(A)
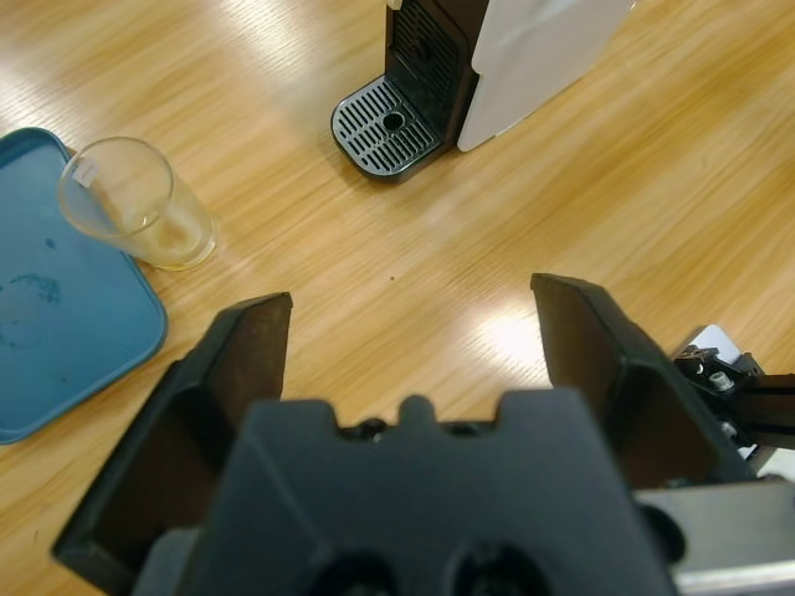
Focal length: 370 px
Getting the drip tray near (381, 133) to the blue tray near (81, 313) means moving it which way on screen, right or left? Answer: Left
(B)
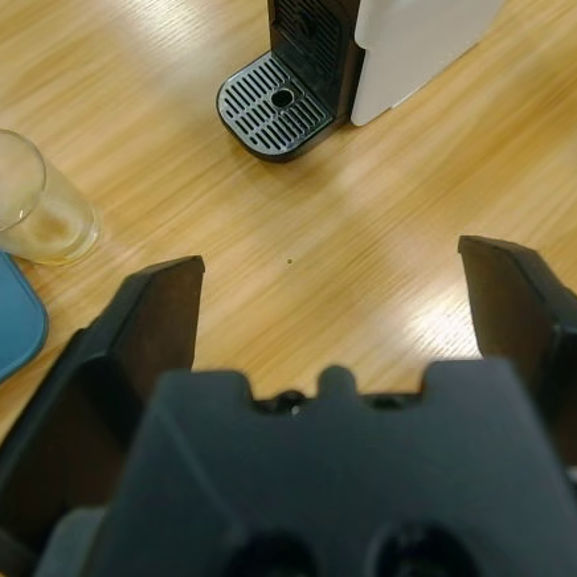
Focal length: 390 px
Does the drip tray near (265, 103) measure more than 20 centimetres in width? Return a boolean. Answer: False
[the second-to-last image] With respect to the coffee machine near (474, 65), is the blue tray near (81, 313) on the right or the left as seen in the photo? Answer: Left
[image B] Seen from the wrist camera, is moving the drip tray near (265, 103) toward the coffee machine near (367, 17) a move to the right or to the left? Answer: Right
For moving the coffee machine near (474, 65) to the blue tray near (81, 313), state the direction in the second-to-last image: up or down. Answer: Down
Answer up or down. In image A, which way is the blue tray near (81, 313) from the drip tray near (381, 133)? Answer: Down
